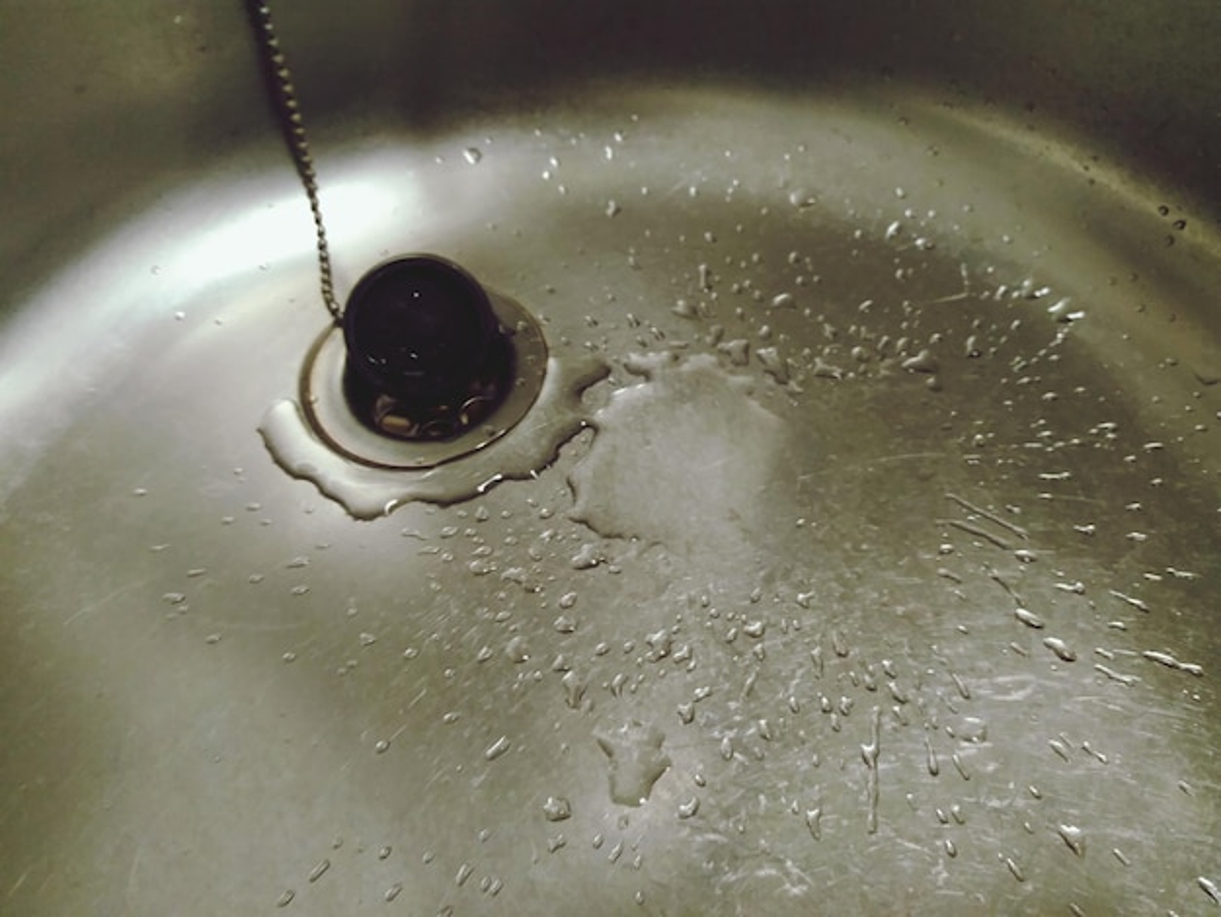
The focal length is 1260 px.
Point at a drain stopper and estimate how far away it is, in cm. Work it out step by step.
Position in the image: (424, 350)
Edges: (402, 258), (443, 438)
Size in the image = √((443 - 402)² + (438 - 258)²) = 185 px
Physical size ≈ 4.8 cm
Depth = focal length · physical size / size in the image = 1260 · 4.8 / 185 = 32.7 cm
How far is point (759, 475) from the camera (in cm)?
32.1
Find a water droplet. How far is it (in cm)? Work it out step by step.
Position in the image: (632, 759)
Edges: (630, 720), (634, 804)
Size in the image = √((634 - 630)² + (804 - 720)²) = 84 px
Physical size ≈ 1.9 cm
Depth = focal length · physical size / size in the image = 1260 · 1.9 / 84 = 28.5 cm
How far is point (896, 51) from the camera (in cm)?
37.9
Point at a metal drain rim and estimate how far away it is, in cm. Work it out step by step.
Position in the image: (404, 451)
Edges: (309, 422), (545, 373)
Size in the image = √((545 - 309)² + (422 - 373)²) = 241 px
Physical size ≈ 6.4 cm
Depth = focal length · physical size / size in the image = 1260 · 6.4 / 241 = 33.5 cm
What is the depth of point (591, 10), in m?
0.380
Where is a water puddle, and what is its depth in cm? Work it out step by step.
Position in the image: (439, 478)
Edges: (291, 475), (588, 420)
Size in the image = √((588 - 291)² + (475 - 420)²) = 302 px
Physical size ≈ 7.8 cm
Depth = focal length · physical size / size in the image = 1260 · 7.8 / 302 = 32.5 cm
